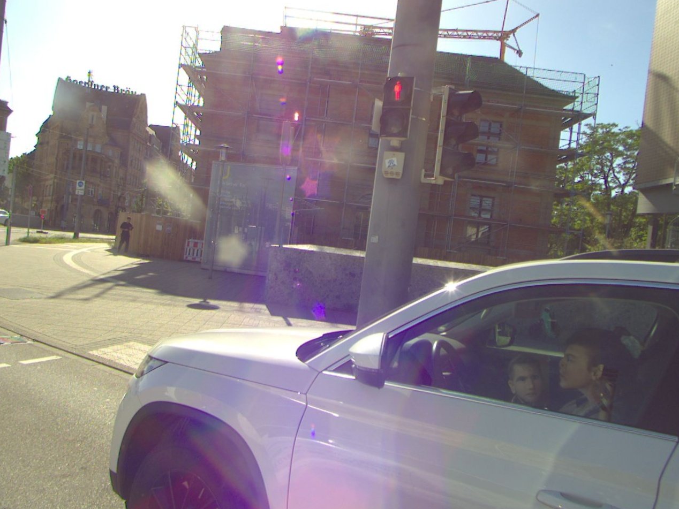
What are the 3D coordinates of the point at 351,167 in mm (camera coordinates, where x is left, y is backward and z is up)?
(-584, -28389, 4474)

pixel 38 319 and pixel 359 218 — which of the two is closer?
pixel 38 319

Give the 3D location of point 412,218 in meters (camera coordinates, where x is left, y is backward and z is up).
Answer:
(-0.67, -5.05, 0.32)

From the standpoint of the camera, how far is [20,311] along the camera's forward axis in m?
8.36

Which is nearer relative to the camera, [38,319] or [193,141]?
[38,319]

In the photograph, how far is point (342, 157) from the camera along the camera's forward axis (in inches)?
1134

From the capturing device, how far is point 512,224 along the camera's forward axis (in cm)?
2910

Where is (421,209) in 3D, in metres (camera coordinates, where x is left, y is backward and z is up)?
(-0.79, -5.27, 0.43)

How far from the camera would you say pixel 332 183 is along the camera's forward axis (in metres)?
28.8

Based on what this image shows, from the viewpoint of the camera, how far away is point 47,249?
23.7 meters

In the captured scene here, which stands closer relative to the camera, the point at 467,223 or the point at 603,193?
the point at 467,223

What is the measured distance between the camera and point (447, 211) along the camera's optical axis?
29.9 meters

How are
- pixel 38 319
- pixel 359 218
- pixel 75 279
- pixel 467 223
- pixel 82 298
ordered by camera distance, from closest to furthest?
pixel 38 319, pixel 82 298, pixel 75 279, pixel 467 223, pixel 359 218

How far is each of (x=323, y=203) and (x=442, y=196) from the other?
6.83 metres

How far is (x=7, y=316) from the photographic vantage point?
7988 millimetres

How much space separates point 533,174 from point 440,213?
618 centimetres

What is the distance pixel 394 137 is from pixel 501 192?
88.0 ft

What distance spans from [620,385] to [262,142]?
27.8m

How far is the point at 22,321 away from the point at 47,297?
8.34ft

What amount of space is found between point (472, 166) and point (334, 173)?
24145 mm

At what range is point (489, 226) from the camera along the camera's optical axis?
3036 cm

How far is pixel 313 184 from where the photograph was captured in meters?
29.5

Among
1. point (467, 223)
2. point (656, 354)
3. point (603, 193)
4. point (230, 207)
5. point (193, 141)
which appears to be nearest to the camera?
point (656, 354)
